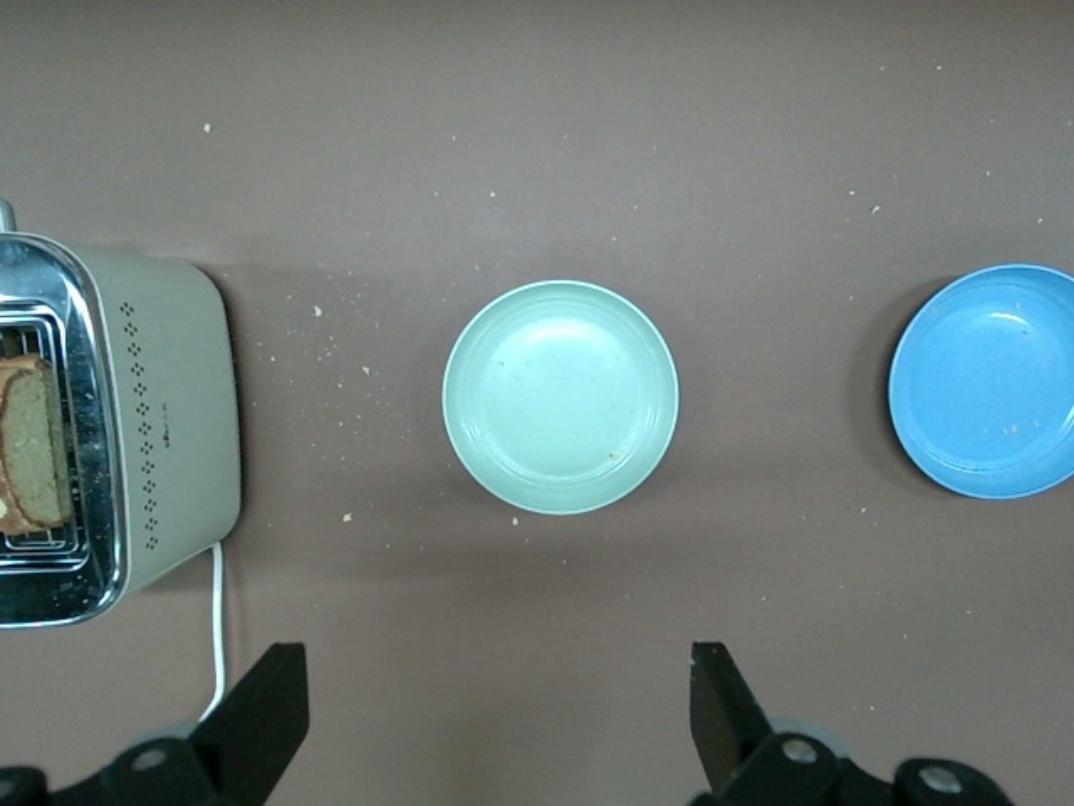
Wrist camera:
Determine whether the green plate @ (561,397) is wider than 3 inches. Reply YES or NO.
YES.

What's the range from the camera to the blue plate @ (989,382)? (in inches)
21.9

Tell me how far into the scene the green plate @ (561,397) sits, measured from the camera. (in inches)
22.3

